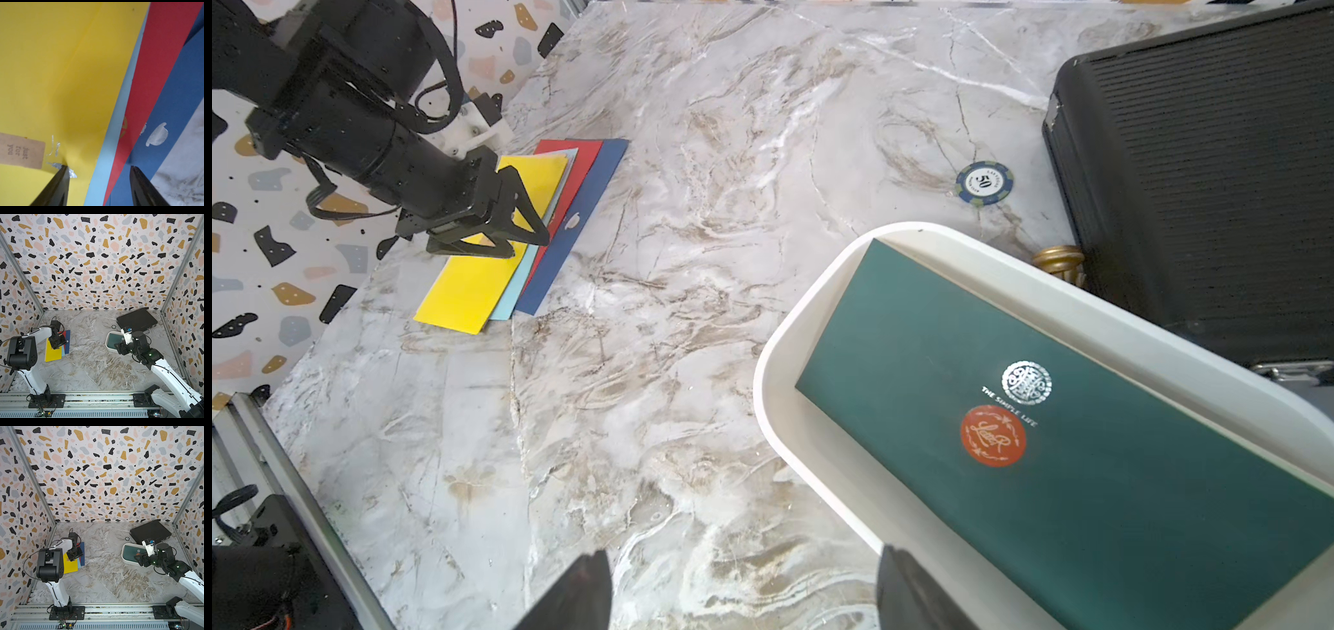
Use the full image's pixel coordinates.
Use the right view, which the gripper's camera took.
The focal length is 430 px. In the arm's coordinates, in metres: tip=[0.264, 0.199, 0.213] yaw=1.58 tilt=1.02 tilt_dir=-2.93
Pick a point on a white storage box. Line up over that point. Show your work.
White storage box: pixel (804, 318)
Going straight down, the gripper lands at: (850, 589)
Error right in the picture ≈ -0.006 m
Error up in the picture ≈ 0.141 m
Picture right, in the arm's axes = (cos(yaw), sin(yaw)) = (cos(1.58), sin(1.58)) = (-0.009, 1.000)
Picture up, in the arm's axes = (-sin(yaw), cos(yaw)) = (-1.000, -0.009)
Move = error right · picture right + error up · picture up = -0.006 · (-0.009, 1.000) + 0.141 · (-1.000, -0.009) = (-0.141, -0.007) m
New position = tip + move = (0.264, 0.199) + (-0.141, -0.007) = (0.123, 0.192) m
Length of the move = √((-0.141)² + (-0.007)²) = 0.141 m
Lined up before moving (within 0.02 m)? 0.141 ≥ 0.02, so no
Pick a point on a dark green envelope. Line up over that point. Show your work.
Dark green envelope: pixel (1069, 479)
Going straight down, the gripper lands at: (850, 589)
Error right in the picture ≈ 0.114 m
Error up in the picture ≈ 0.043 m
Picture right, in the arm's axes = (cos(yaw), sin(yaw)) = (cos(1.58), sin(1.58)) = (-0.009, 1.000)
Picture up, in the arm's axes = (-sin(yaw), cos(yaw)) = (-1.000, -0.009)
Move = error right · picture right + error up · picture up = 0.114 · (-0.009, 1.000) + 0.043 · (-1.000, -0.009) = (-0.044, 0.114) m
New position = tip + move = (0.264, 0.199) + (-0.044, 0.114) = (0.220, 0.313) m
Length of the move = √((-0.044)² + 0.114²) = 0.122 m
Lined up before moving (within 0.02 m)? 0.122 ≥ 0.02, so no
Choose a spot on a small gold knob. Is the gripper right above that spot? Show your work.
Small gold knob: pixel (1060, 257)
Going straight down, the gripper lands at: (850, 589)
Error right in the picture ≈ 0.154 m
Error up in the picture ≈ 0.170 m
Picture right, in the arm's axes = (cos(yaw), sin(yaw)) = (cos(1.58), sin(1.58)) = (-0.009, 1.000)
Picture up, in the arm's axes = (-sin(yaw), cos(yaw)) = (-1.000, -0.009)
Move = error right · picture right + error up · picture up = 0.154 · (-0.009, 1.000) + 0.170 · (-1.000, -0.009) = (-0.171, 0.152) m
New position = tip + move = (0.264, 0.199) + (-0.171, 0.152) = (0.093, 0.351) m
Length of the move = √((-0.171)² + 0.152²) = 0.229 m
Lined up (within 0.02 m)? 0.229 ≥ 0.02, so no
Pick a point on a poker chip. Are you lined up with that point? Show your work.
Poker chip: pixel (986, 184)
Going straight down, the gripper lands at: (850, 589)
Error right in the picture ≈ 0.136 m
Error up in the picture ≈ 0.258 m
Picture right, in the arm's axes = (cos(yaw), sin(yaw)) = (cos(1.58), sin(1.58)) = (-0.009, 1.000)
Picture up, in the arm's axes = (-sin(yaw), cos(yaw)) = (-1.000, -0.009)
Move = error right · picture right + error up · picture up = 0.136 · (-0.009, 1.000) + 0.258 · (-1.000, -0.009) = (-0.259, 0.134) m
New position = tip + move = (0.264, 0.199) + (-0.259, 0.134) = (0.005, 0.333) m
Length of the move = √((-0.259)² + 0.134²) = 0.292 m
Lined up (within 0.02 m)? 0.292 ≥ 0.02, so no
